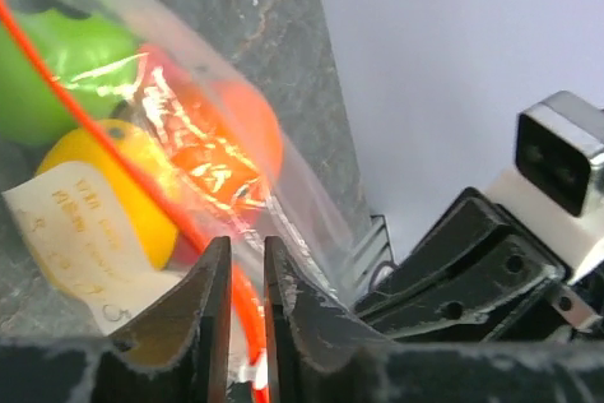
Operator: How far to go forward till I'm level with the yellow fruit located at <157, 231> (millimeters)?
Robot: 36
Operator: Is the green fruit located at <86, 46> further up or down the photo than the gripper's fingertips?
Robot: up
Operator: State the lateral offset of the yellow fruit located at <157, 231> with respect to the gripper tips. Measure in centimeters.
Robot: 3.7 left
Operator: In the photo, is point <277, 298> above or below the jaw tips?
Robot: below
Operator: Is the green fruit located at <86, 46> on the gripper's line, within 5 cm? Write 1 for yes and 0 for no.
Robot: 0
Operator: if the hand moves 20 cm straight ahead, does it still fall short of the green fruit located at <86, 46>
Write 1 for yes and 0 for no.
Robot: 0
